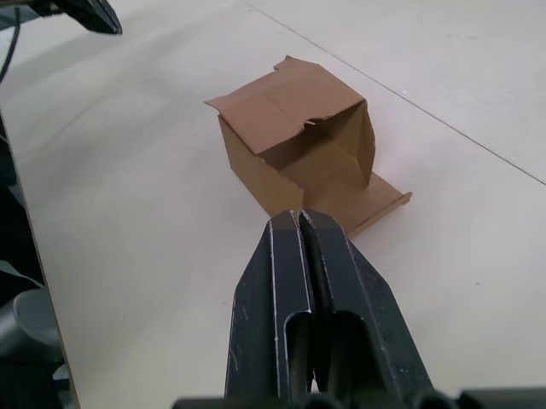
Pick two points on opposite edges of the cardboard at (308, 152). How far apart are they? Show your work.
Physical span: about 15.2 cm
Edge pixels: (265, 75), (354, 233)
Apparent span = sqrt((354 - 265)^2 + (233 - 75)^2) = 181 px
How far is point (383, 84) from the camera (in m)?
0.364
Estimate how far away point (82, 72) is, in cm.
44.1
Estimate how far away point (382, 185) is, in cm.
27.4
